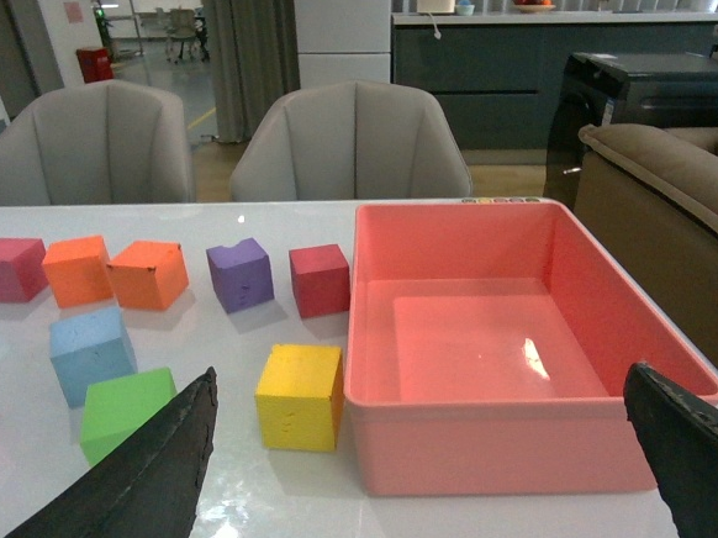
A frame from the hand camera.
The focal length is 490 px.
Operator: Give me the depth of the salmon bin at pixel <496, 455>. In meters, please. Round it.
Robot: Approximately 0.34 m.
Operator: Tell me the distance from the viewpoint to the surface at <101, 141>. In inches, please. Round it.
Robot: Approximately 43 in.
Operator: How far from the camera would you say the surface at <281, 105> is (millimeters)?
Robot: Approximately 1064 mm.
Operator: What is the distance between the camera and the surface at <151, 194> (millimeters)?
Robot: Approximately 1067 mm.
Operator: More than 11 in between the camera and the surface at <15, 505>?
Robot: Yes.
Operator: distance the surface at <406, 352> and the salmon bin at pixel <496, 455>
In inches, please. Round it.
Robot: Approximately 7 in.
